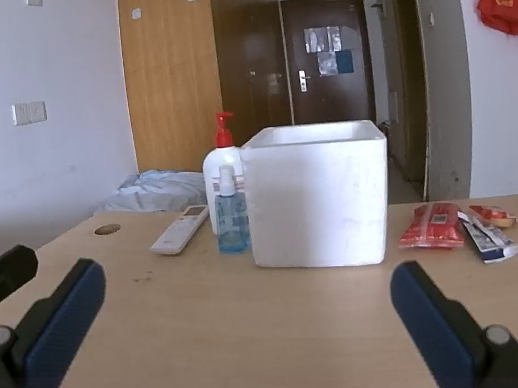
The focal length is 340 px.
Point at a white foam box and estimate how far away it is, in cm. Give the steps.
Pixel: (318, 194)
Opposite edges: (246, 202), (387, 191)
Size in the image = √((387 - 246)² + (202 - 191)²) = 141 px
Physical size ≈ 16.8 cm
Distance from the camera = focal length × physical size / size in the image = 340 × 16.8 / 141 = 40.5 cm
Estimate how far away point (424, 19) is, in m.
1.872
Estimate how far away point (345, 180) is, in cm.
37.7
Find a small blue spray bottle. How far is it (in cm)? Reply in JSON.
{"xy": [232, 217], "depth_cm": 48.2}
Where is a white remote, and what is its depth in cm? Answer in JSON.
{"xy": [180, 229], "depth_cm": 55.2}
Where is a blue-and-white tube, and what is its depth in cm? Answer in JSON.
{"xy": [491, 242], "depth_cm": 36.2}
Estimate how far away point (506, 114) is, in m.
1.290
